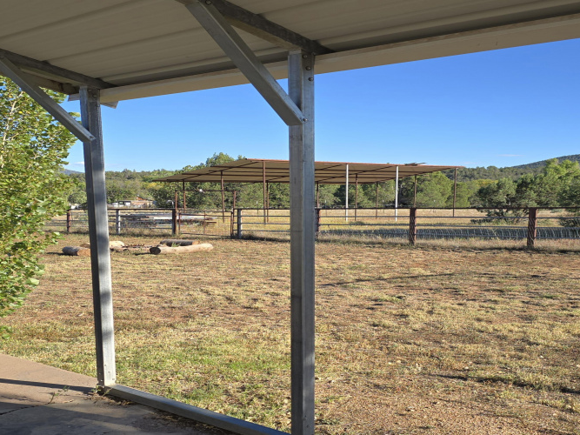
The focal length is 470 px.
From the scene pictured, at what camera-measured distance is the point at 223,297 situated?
6.80 metres

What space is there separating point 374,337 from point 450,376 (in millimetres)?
1174

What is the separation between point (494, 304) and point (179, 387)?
161 inches

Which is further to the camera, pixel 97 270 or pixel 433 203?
pixel 433 203

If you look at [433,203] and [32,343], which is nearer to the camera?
[32,343]

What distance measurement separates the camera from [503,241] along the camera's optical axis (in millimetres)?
11722

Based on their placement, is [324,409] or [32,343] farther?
[32,343]

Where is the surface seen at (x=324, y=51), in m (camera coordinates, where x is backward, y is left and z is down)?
(-2.31, -0.17, -0.82)

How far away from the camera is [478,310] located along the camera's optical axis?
5525mm

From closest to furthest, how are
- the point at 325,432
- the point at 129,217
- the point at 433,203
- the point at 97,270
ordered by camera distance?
the point at 325,432, the point at 97,270, the point at 129,217, the point at 433,203

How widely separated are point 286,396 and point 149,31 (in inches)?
95.5

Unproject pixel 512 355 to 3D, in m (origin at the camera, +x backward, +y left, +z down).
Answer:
(-3.88, -1.91, 1.18)

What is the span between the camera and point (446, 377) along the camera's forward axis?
3.46m

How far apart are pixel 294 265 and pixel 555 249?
10359 millimetres

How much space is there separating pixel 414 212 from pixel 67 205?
386 inches

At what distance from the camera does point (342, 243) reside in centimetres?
1337

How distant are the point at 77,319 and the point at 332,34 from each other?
15.8 ft

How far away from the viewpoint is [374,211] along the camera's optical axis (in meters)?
36.3

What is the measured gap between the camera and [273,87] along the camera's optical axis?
80.1 inches

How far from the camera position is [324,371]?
370cm

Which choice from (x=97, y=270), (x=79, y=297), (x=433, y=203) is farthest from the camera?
(x=433, y=203)

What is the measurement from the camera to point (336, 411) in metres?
2.95

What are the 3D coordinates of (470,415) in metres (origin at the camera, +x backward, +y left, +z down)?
(-2.77, -1.10, 1.20)
